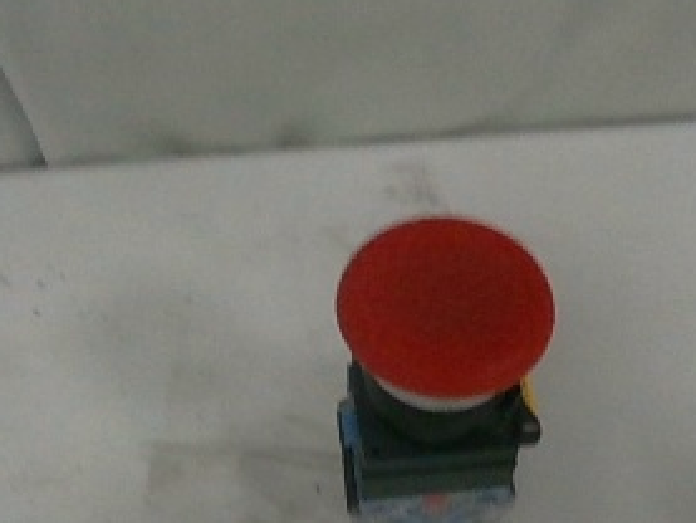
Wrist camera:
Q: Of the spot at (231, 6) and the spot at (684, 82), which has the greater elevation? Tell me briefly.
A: It's the spot at (231, 6).
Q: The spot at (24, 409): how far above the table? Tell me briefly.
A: It's 0.0 inches up.
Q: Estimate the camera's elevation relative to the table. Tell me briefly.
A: The camera is at 8.4 inches.
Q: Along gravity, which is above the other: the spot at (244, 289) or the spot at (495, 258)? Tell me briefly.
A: It's the spot at (495, 258).
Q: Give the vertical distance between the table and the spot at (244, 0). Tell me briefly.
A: Its height is 2.5 inches.
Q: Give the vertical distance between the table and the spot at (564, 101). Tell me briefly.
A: Its height is 0.7 inches.
